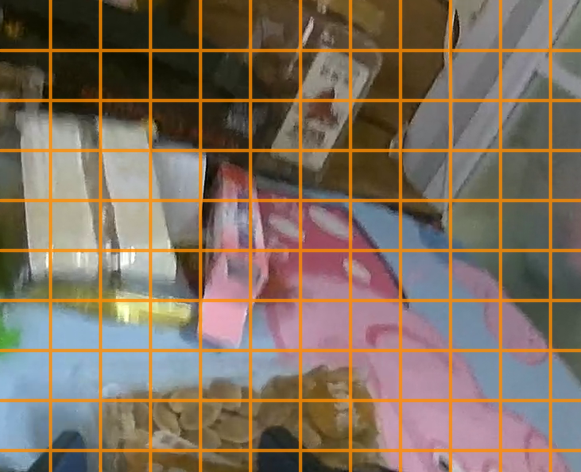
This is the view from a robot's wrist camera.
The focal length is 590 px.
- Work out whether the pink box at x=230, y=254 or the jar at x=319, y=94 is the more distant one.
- The jar
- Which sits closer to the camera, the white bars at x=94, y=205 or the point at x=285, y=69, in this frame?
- The white bars at x=94, y=205
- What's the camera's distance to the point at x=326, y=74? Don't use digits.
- Forty-seven centimetres
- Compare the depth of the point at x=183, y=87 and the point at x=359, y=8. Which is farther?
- The point at x=359, y=8
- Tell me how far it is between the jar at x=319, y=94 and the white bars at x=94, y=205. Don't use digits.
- Twenty-eight centimetres
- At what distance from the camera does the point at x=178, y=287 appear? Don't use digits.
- Twenty-six centimetres
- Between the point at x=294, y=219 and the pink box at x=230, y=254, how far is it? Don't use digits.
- Nineteen centimetres
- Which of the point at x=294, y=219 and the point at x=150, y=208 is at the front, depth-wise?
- The point at x=150, y=208
